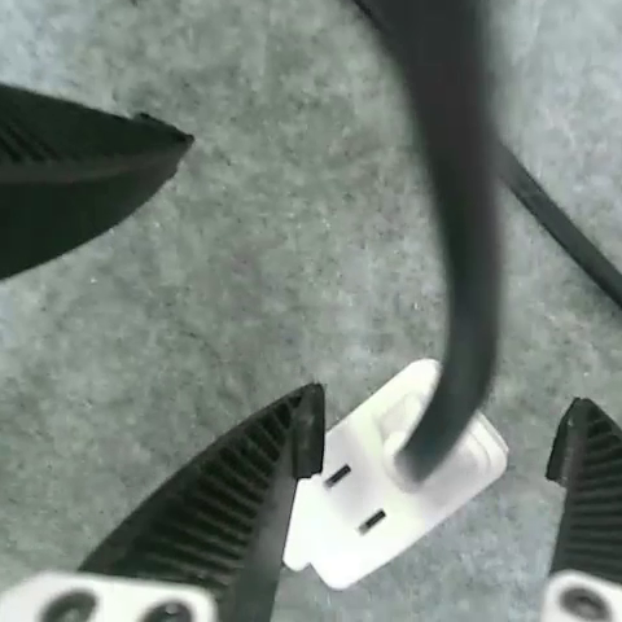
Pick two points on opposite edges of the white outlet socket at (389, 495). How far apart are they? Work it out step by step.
Real size ≈ 3.3 cm
Opposite edges: (333, 426), (422, 535)
Size in the image = √((422 − 333)² + (535 − 426)²) = 141 px
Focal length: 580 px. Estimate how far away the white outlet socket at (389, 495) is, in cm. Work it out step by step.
Distance from the camera = focal length × real size / size in the image = 580 × 3.3 / 141 = 13.6 cm
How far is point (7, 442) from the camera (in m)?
0.148
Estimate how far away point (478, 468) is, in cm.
13.4
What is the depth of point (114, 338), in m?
0.141
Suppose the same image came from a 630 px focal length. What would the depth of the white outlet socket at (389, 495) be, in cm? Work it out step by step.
Distance from the camera = focal length × real size / size in the image = 630 × 3.3 / 141 = 14.7 cm
